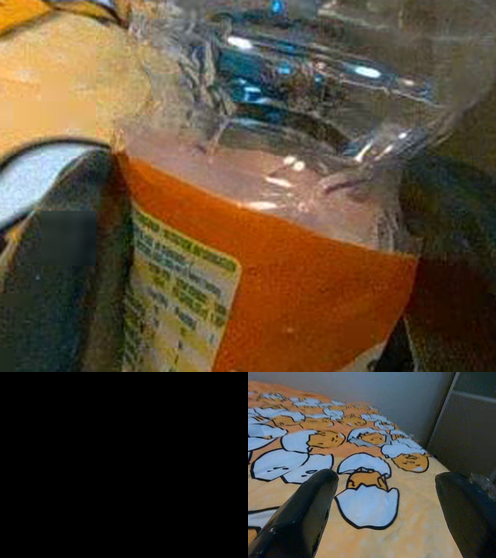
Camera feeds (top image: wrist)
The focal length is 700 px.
deeper of the spot at [110, 55] and the spot at [14, 131]: The spot at [110, 55]
the spot at [235, 121] distance to camera: 9.1cm
farther from viewpoint the spot at [126, 215] vs the spot at [40, 77]: The spot at [40, 77]
